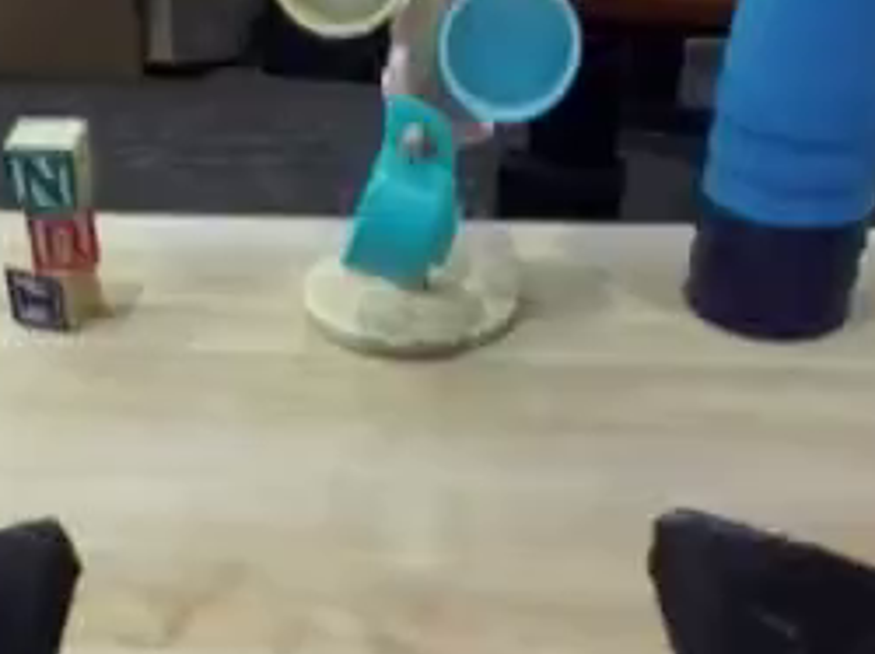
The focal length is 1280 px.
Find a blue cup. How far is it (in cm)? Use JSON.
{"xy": [505, 29], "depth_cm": 50.8}
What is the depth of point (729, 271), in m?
0.562
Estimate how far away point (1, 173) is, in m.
2.864
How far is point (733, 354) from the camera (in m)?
0.560
